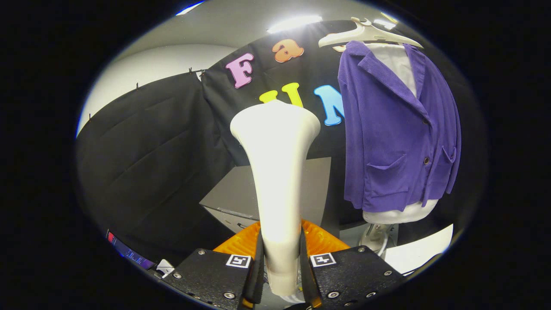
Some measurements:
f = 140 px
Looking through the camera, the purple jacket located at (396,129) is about 10.2 inches away.
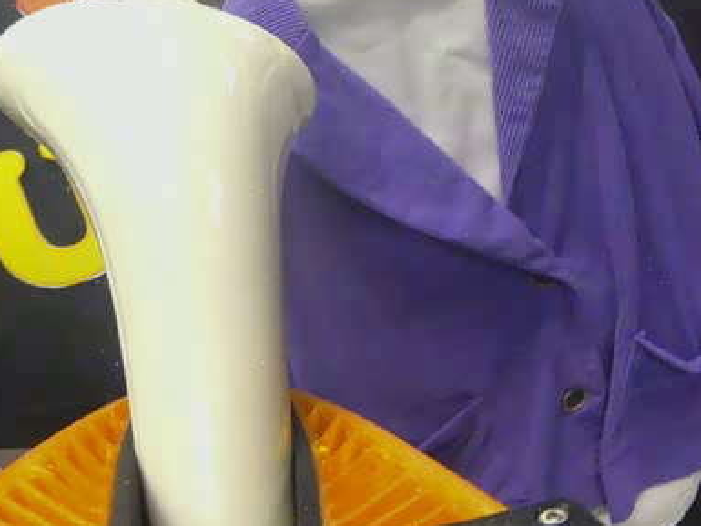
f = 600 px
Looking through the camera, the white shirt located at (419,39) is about 13.9 inches away.
